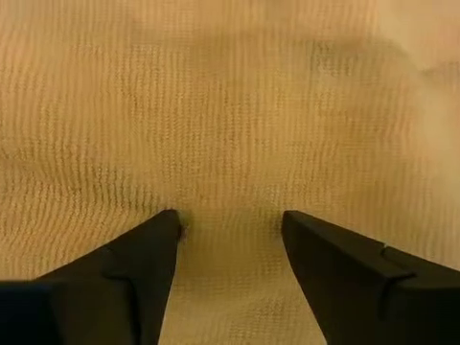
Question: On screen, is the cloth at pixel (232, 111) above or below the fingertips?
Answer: above

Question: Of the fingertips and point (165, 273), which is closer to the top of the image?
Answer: the fingertips

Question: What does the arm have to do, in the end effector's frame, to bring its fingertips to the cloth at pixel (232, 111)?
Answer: 0.3 cm to the right; 3.8 cm up; 1.1 cm forward

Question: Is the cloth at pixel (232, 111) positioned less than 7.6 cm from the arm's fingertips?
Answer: yes

